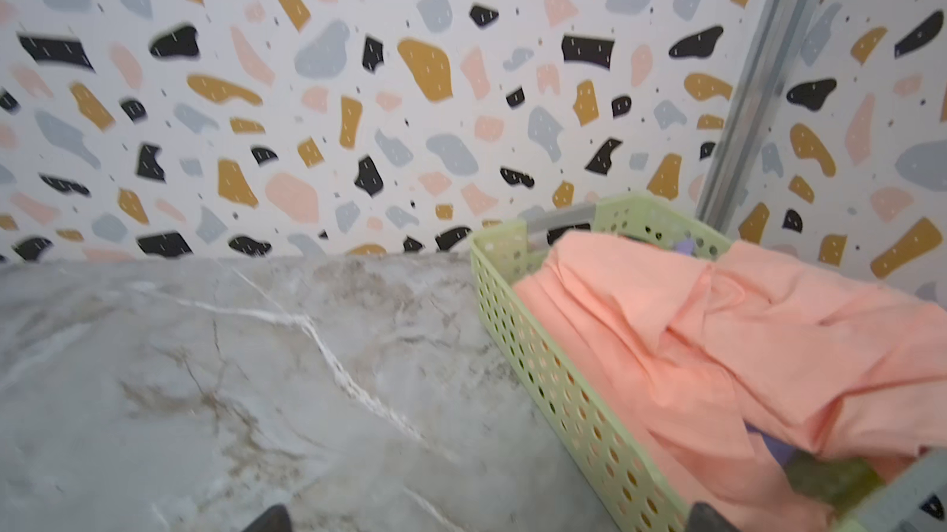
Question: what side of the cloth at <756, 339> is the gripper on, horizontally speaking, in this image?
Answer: left

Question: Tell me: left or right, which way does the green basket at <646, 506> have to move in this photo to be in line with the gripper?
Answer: left

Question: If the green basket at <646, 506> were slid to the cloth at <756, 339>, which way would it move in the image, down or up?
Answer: up

